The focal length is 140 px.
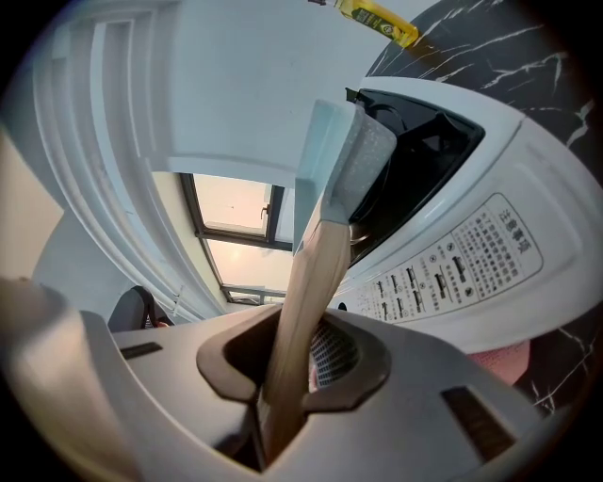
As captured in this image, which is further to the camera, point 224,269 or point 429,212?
point 224,269

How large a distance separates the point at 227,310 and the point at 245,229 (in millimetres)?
3015

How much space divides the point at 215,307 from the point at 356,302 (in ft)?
13.201

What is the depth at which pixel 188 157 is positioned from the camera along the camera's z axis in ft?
2.245

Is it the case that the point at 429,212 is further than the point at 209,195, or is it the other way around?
the point at 209,195

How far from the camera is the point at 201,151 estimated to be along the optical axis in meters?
0.689

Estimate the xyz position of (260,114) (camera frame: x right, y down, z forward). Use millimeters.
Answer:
(-201, -637, 584)

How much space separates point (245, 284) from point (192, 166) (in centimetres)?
262.3

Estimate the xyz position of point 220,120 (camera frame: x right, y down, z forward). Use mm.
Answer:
(-424, -635, 577)

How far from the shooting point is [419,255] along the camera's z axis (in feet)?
0.249

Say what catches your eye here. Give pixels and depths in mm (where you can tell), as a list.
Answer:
- stove [472, 264]
- handle [307, 282]: 67 mm
- pan [324, 161]

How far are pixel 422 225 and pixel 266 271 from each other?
2.490 m

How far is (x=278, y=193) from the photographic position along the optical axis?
1.258m

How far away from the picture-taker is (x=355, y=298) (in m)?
0.135

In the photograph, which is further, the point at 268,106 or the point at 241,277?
the point at 241,277

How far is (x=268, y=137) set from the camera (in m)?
0.685

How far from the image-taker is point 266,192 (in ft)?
4.168

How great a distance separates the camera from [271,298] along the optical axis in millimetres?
3281
